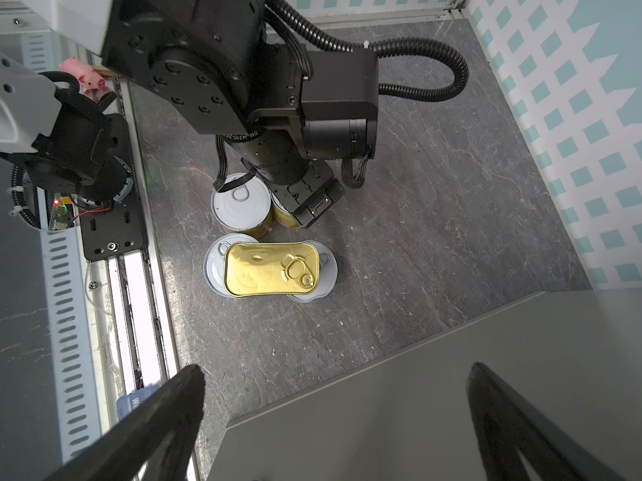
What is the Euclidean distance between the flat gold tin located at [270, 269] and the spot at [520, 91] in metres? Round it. Close to 0.65m.
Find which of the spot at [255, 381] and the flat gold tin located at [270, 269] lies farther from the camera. I think the spot at [255, 381].
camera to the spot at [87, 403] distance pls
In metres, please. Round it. Maybe 0.34m.
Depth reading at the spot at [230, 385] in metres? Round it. Maybe 0.37m.
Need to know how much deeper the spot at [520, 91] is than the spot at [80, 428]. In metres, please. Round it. That's about 0.22m.
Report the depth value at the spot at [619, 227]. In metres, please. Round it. Maybe 0.46m.
